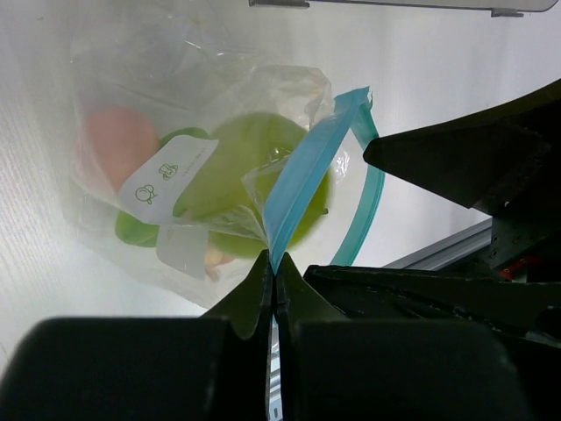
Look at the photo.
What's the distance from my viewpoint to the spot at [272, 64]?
Roughly 28.9 centimeters.
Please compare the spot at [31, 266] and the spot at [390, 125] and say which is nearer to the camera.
Pretty sure it's the spot at [31, 266].
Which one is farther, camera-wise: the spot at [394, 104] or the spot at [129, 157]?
Probably the spot at [394, 104].
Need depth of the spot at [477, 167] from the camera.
Looks like 16.9 centimeters.
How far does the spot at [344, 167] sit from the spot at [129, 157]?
Estimated: 20.7 centimeters.
